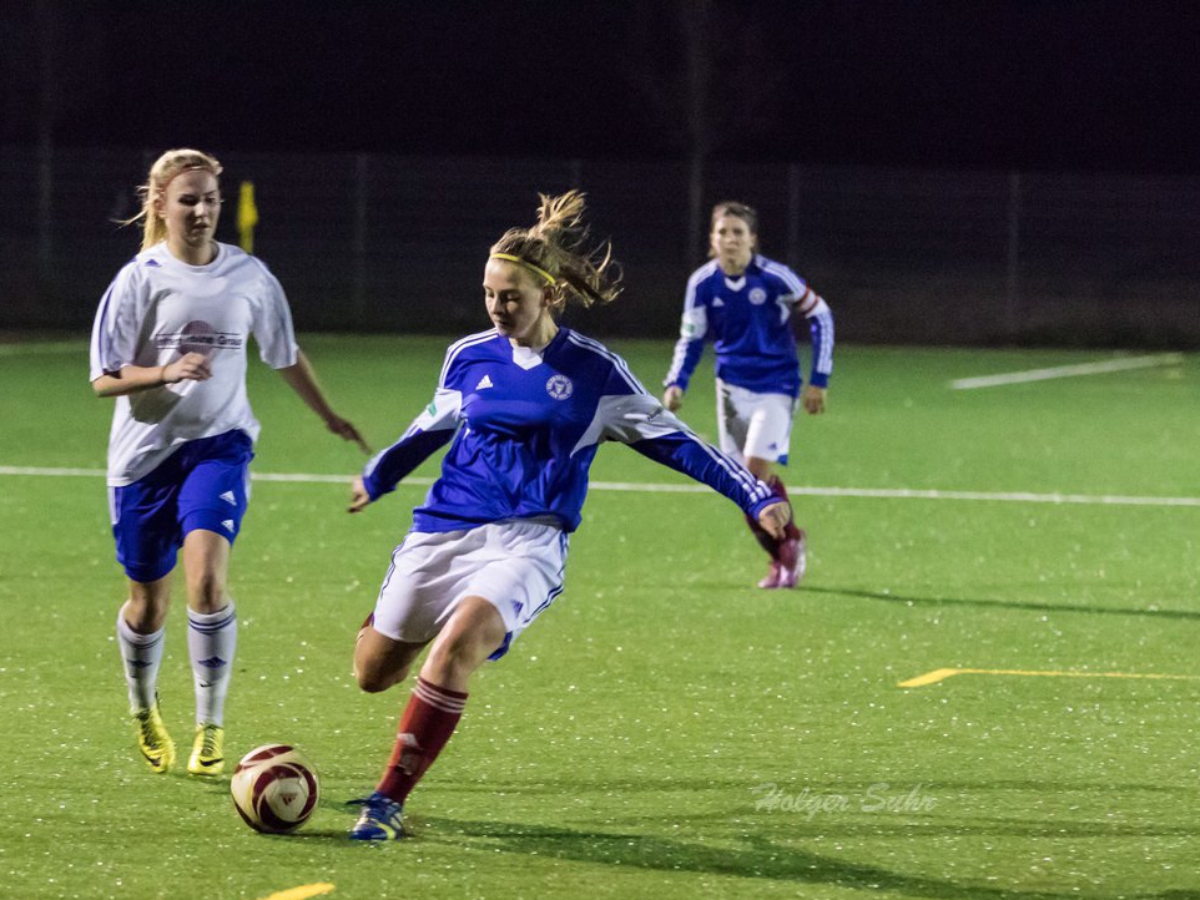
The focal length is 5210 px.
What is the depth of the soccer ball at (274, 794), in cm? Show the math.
Edges: (230, 789), (318, 789)
Real size ≈ 24.6 cm
Size in the image = 318 - 230 = 88 px
Distance from the camera = focal length · real size / size in the image = 5210 · 24.6 / 88 = 1456.4 cm
